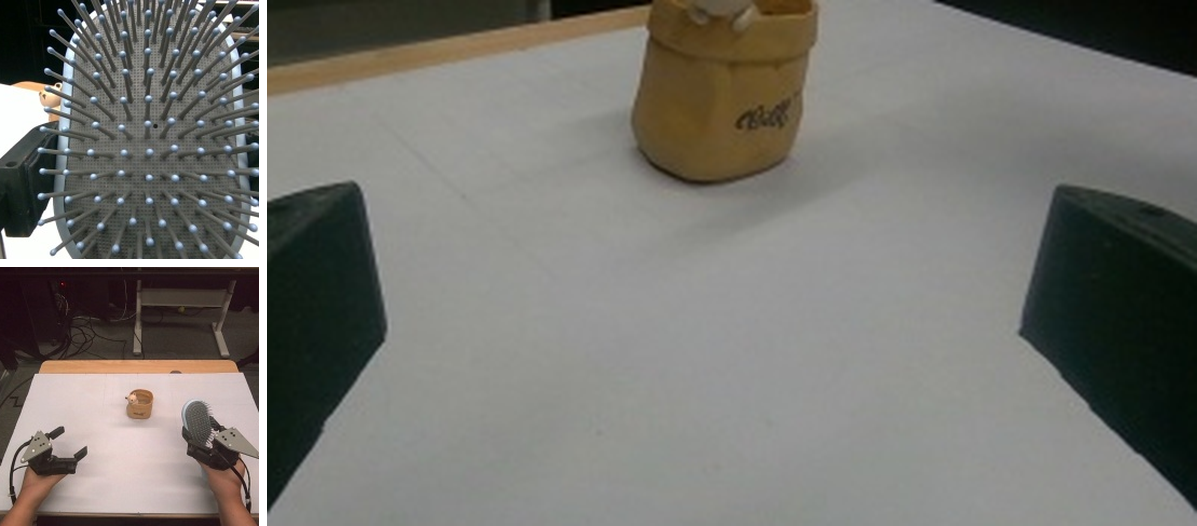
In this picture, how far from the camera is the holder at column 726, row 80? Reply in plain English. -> Roughly 27.9 centimetres.
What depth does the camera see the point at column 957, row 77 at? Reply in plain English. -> Roughly 47.9 centimetres.
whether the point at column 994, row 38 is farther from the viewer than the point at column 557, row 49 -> yes
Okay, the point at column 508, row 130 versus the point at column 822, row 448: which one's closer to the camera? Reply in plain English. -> The point at column 822, row 448 sits closer.
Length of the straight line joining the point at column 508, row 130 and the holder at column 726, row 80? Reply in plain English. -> Roughly 12.5 centimetres.
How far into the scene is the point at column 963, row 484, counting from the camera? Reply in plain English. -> I'd estimate 19.2 centimetres.
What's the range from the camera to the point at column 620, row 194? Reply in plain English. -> Depth: 29.3 centimetres.
